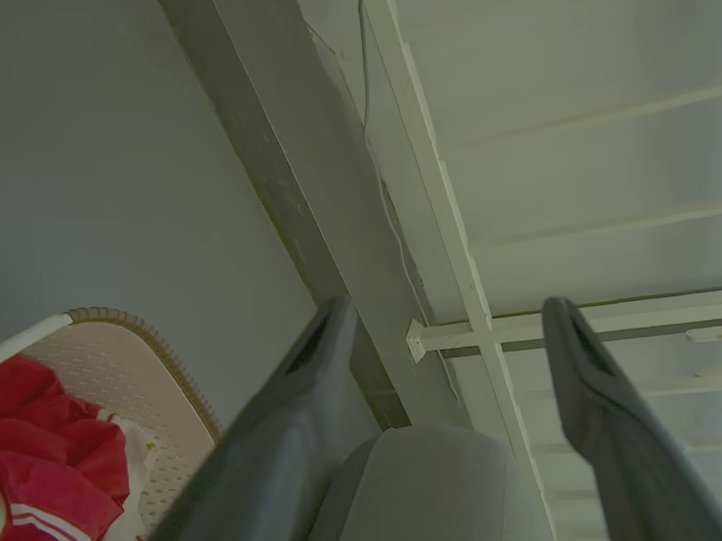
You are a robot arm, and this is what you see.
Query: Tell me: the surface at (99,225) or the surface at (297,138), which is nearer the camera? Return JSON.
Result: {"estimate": "surface at (99,225)"}
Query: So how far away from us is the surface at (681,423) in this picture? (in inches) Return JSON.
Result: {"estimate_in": 39.4}
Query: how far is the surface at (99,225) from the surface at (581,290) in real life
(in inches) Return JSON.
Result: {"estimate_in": 38.4}
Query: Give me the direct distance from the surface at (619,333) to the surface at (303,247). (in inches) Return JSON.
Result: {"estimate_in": 30.4}
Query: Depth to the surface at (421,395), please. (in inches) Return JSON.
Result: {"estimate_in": 41.0}
